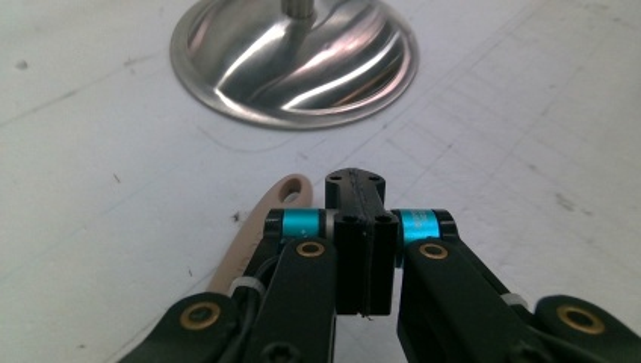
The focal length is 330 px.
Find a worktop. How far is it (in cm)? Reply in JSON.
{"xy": [114, 114], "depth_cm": 16.3}
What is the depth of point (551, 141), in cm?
17.1
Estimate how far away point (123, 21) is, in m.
0.206
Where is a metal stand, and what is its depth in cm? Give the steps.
Pixel: (294, 52)
Opposite edges: (171, 65), (418, 65)
Size in the image = 418 - 171 = 247 px
Actual size ≈ 14.2 cm
Depth = focal length · actual size / size in the image = 330 · 14.2 / 247 = 19.0 cm
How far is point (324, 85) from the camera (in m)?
0.175
